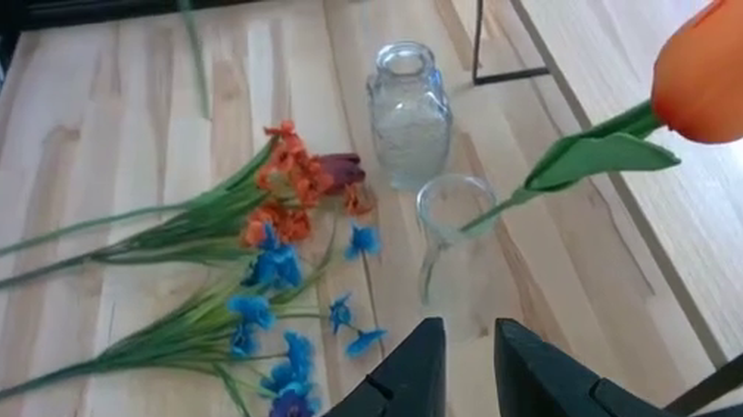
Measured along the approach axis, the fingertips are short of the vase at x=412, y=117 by 29.8 cm.
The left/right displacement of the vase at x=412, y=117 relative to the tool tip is 2.8 cm to the left.
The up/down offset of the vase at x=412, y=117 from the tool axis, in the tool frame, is 2.9 cm up.
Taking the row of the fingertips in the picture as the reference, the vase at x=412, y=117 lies above it.
